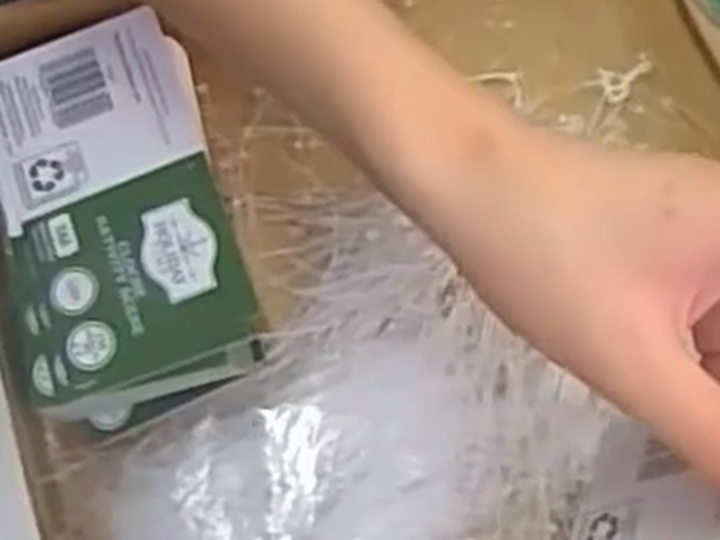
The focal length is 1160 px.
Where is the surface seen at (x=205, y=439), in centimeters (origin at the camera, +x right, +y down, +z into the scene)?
(-5.4, 5.9, 41.5)

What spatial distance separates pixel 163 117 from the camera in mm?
421

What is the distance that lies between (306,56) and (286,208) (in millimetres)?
144

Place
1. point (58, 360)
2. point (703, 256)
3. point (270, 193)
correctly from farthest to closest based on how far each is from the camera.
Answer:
1. point (270, 193)
2. point (58, 360)
3. point (703, 256)

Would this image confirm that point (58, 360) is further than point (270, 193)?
No

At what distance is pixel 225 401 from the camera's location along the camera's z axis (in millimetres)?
428

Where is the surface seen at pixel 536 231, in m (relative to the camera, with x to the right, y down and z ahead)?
(0.045, -0.010, 0.296)

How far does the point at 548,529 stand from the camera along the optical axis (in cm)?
42.0

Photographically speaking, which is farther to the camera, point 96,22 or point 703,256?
point 96,22

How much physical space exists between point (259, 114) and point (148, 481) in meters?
0.148

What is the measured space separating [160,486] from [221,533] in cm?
3.5

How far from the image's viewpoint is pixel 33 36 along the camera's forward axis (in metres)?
0.431

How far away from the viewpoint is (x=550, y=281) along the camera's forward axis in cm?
29.5

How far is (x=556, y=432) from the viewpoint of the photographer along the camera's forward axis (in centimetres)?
41.7

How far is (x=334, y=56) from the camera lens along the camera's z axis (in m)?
0.309

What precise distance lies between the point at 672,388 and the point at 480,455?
0.135 meters

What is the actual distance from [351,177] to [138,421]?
12.0 centimetres

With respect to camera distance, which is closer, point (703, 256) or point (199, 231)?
point (703, 256)

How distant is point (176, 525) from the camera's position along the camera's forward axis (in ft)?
1.328

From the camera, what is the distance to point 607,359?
292 mm

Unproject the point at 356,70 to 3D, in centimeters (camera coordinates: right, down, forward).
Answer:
(-0.1, -5.3, 30.8)

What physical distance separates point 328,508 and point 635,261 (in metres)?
0.163

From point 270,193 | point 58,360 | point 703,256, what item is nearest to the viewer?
point 703,256
